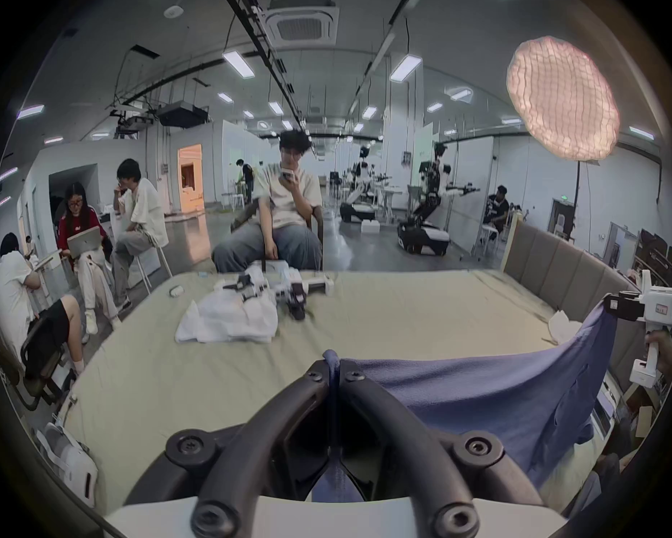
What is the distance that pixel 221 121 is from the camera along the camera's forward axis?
16.009 ft

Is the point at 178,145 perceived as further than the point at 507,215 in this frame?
Yes

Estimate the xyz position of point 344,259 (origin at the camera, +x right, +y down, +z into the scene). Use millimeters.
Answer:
(98, -116, 2419)

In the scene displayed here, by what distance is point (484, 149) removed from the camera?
6.682 ft

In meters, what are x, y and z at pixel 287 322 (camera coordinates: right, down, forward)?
(-0.157, 0.174, 0.634)

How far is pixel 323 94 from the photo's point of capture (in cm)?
562.9

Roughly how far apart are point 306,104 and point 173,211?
612.2cm

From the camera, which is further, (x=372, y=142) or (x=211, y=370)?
(x=372, y=142)

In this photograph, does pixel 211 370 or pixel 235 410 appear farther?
pixel 211 370

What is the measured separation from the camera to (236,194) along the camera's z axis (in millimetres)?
5666

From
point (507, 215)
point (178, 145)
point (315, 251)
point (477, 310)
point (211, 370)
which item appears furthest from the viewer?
point (178, 145)

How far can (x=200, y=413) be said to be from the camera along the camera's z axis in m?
0.31

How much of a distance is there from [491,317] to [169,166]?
849.8 cm

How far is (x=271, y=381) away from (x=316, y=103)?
8.42 meters

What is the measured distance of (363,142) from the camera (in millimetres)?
6290

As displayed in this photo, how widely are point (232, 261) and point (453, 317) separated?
103.5 cm

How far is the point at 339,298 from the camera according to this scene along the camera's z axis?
2.561 feet

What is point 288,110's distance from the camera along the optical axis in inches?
233.83

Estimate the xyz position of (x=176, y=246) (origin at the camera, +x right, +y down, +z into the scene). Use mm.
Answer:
(-2727, -391, 2802)

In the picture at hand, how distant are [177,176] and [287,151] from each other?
686.1cm

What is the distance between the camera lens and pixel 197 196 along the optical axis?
5733 millimetres

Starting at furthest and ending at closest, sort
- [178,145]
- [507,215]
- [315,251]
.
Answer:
[178,145], [507,215], [315,251]

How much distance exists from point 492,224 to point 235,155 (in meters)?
7.64
